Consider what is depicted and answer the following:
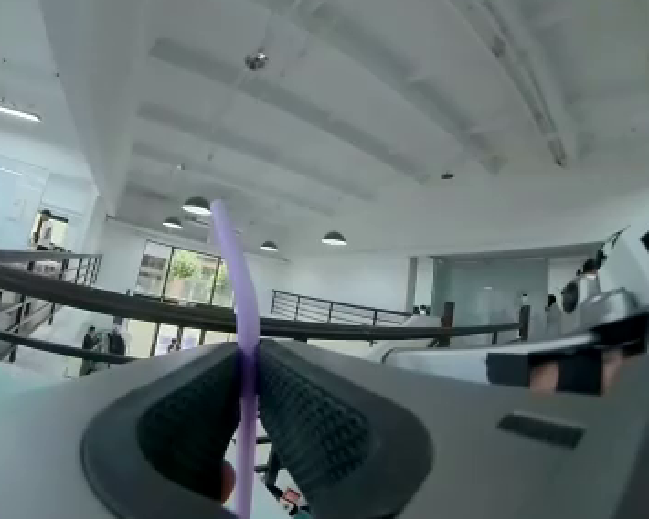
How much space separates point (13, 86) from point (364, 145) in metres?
5.902

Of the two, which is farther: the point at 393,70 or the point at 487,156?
the point at 487,156

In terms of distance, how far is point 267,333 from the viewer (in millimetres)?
1154

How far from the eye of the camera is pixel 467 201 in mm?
5040

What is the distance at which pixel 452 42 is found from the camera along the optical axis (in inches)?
86.47

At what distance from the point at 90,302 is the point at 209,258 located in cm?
628.4

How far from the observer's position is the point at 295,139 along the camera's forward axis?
4.217 metres

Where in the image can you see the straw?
[247,298]

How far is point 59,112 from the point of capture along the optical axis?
2.678m

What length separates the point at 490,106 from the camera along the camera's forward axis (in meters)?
3.086

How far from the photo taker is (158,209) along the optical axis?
5.899 metres

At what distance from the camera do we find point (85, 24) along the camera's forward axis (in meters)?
0.664

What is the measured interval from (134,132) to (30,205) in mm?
2231

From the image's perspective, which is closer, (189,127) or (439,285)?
(189,127)

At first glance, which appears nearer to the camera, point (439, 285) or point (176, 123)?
point (176, 123)

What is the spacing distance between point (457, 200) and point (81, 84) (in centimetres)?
576.5

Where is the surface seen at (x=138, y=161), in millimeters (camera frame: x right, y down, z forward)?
(-3790, -1975, 4546)

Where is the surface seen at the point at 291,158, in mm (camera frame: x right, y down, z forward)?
(-557, -1873, 4853)
